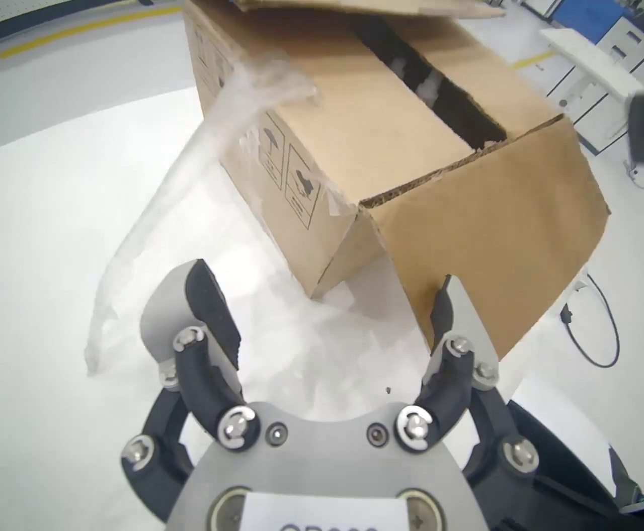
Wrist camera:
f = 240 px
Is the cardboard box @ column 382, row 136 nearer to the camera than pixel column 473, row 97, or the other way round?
cardboard box @ column 382, row 136
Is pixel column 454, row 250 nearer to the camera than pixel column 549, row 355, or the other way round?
pixel column 454, row 250
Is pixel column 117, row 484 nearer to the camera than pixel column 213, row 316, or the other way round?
pixel column 213, row 316
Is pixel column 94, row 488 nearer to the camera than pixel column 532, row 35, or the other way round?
pixel column 94, row 488
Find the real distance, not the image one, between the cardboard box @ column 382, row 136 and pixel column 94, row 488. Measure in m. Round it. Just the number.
0.33
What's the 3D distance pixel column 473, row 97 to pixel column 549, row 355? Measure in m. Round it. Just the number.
1.22
